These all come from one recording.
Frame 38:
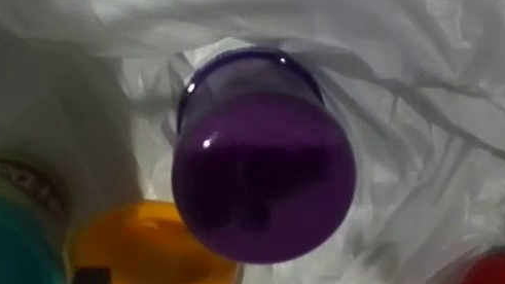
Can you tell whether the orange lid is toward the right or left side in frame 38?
Left.
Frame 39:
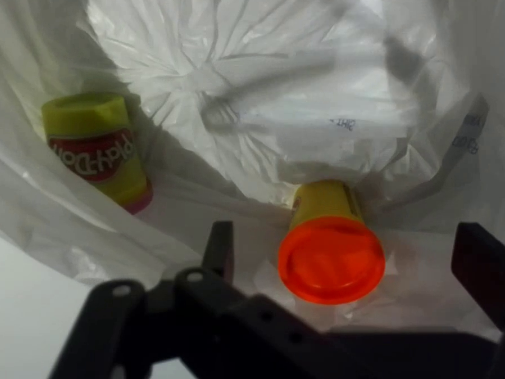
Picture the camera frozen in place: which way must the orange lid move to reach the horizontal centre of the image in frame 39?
Left.
